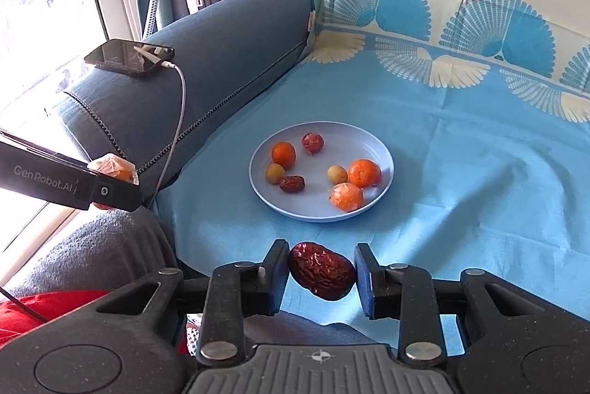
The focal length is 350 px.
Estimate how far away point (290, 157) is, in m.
0.479
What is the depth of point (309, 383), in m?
0.049
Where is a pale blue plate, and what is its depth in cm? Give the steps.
Pixel: (372, 146)
Edge pixels: (248, 171), (394, 171)
Size in the image = 394 - 248 = 146 px
True size ≈ 19.4 cm
Distance = focal length · true size / size in the image = 350 · 19.4 / 146 = 46.5 cm
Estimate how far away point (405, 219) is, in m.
0.414
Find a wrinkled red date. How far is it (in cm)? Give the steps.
Pixel: (322, 270)
Edge pixels: (310, 291), (330, 250)
Size in the image = √((330 - 310)² + (291 - 250)²) = 46 px
True size ≈ 1.8 cm
Distance = focal length · true size / size in the image = 350 · 1.8 / 46 = 13.7 cm
